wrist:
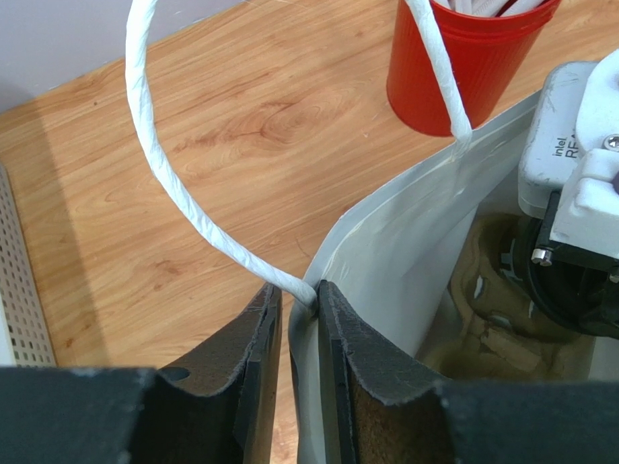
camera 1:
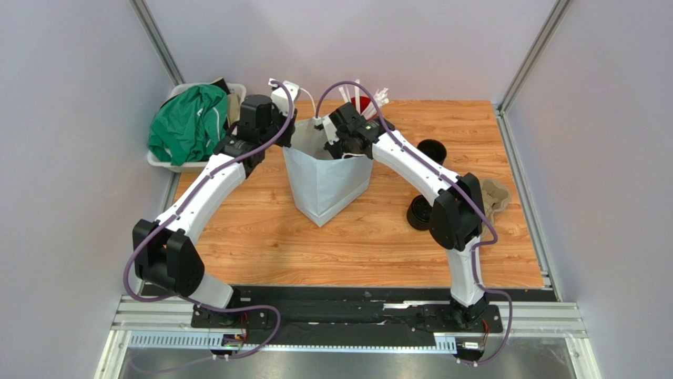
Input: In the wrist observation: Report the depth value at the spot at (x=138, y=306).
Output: The depth is 39.9cm.
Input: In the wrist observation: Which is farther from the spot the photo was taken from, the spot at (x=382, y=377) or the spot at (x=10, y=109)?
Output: It would be the spot at (x=10, y=109).
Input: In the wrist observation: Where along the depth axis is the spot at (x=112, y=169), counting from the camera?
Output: Around 43.6cm.
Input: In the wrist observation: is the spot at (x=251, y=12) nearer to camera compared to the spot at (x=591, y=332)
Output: Nope.
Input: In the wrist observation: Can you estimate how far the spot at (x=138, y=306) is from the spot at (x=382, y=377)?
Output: I'd say 37.3cm.
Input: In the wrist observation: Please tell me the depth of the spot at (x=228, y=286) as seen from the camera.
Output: It's roughly 39.7cm from the lens.
